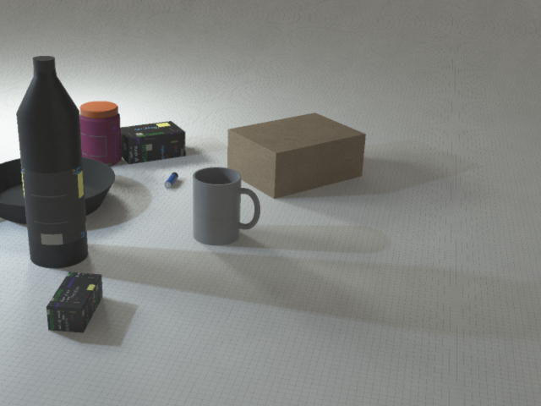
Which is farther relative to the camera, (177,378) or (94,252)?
(94,252)

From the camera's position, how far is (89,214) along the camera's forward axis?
4.426 ft

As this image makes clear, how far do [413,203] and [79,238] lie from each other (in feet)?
2.047

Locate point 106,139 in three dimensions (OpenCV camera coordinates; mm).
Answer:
(-324, -126, 1526)

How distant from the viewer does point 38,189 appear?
3.670 feet

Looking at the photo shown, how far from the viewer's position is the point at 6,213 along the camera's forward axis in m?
1.294

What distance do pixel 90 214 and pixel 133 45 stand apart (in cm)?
131.6

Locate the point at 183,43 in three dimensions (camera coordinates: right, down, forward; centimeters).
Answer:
(-29.1, -53.4, 259.5)

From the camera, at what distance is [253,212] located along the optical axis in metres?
1.383

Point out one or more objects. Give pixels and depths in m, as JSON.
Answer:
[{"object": "box", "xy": [152, 142], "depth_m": 1.578}]

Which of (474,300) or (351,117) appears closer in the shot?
(474,300)

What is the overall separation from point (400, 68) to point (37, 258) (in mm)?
1522

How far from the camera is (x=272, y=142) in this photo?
57.43 inches

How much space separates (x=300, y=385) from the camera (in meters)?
0.935

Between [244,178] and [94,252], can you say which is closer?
[94,252]

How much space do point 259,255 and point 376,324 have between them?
0.249 metres

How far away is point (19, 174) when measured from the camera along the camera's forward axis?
1.449 meters

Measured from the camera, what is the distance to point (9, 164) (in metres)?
1.440
